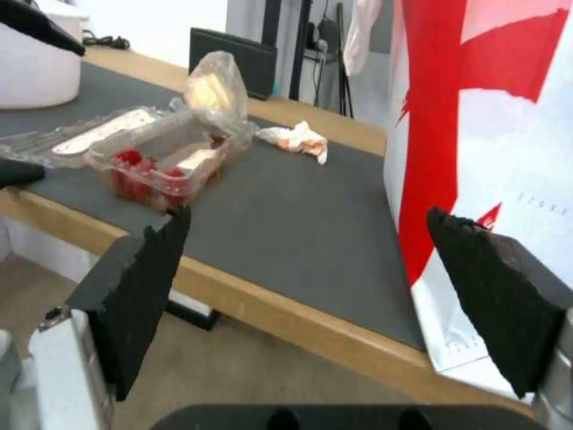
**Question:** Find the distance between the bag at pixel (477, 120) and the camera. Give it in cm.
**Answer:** 16.4 centimetres

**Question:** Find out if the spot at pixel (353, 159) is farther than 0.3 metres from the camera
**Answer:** yes

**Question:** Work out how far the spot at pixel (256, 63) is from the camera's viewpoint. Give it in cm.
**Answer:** 70.3 centimetres

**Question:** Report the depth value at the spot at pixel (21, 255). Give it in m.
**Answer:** 1.306 metres

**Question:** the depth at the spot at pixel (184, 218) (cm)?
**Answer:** 11.4 centimetres

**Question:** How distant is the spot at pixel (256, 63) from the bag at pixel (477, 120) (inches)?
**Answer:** 24.3 inches

